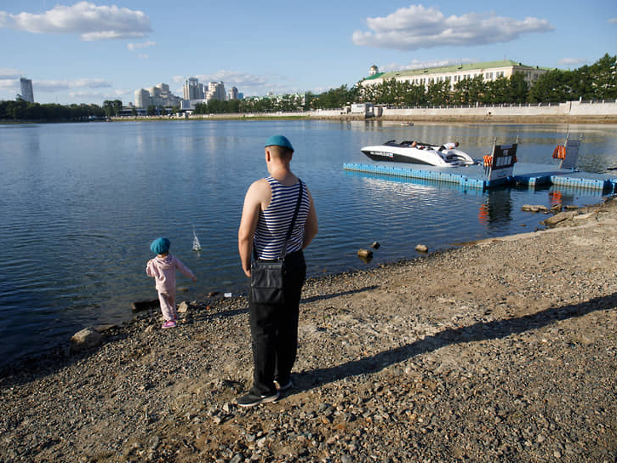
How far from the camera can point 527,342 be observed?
22.3 feet

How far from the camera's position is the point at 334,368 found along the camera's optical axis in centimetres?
617

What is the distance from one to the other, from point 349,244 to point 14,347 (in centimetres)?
1139

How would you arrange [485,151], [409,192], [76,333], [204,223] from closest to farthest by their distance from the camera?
[76,333] → [204,223] → [409,192] → [485,151]

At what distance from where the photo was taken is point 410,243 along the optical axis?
56.5 ft

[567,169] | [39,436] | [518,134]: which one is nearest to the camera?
[39,436]

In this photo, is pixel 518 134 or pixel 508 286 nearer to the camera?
pixel 508 286

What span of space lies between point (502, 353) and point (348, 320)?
2.79 metres

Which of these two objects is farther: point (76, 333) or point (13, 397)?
point (76, 333)

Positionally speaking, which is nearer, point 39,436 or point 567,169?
point 39,436

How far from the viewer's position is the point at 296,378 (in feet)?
19.4

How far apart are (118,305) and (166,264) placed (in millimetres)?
3821

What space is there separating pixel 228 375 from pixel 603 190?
2926 centimetres

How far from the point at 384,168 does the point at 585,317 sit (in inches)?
1074

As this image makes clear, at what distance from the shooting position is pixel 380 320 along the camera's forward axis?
322 inches

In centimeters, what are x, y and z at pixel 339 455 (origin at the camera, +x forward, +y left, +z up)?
(436, -32, -230)

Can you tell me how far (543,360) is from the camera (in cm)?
621

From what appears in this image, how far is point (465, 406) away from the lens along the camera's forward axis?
203 inches

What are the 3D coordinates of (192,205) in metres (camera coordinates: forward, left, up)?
(23.31, 6.40, 1.43)

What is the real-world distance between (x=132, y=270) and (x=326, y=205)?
12433 mm

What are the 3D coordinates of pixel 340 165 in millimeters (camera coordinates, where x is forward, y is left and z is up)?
(40364, -3045, 6258)

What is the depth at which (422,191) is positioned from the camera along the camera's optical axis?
27.8 meters

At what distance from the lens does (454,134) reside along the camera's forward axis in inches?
3126
